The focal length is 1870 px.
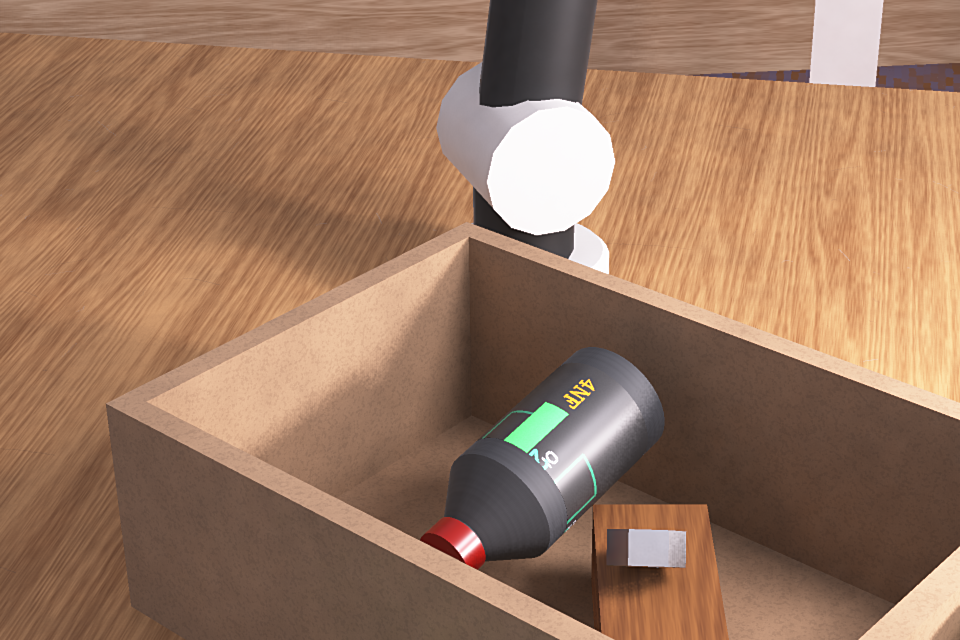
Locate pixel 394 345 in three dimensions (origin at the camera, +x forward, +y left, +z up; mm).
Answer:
(1023, 47, -14)

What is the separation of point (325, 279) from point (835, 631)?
47.9cm

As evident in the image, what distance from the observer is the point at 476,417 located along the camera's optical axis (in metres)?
1.10

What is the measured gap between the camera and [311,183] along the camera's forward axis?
4.596ft

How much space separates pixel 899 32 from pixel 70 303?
2.64m

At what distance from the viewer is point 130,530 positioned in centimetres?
91.9

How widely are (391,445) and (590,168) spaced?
0.754 feet

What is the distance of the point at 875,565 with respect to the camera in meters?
0.94

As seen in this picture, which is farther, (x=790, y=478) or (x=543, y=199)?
(x=543, y=199)

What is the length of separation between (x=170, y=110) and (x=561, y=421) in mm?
720

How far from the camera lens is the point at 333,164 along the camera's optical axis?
1431mm

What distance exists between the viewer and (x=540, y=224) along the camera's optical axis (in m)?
1.16

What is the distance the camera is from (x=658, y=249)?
129.6cm

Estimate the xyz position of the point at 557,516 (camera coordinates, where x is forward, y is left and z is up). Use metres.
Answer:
(0.897, -0.037, -0.094)

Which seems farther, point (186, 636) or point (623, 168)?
point (623, 168)

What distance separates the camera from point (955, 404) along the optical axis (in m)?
0.88

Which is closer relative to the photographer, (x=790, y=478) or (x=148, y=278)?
(x=790, y=478)
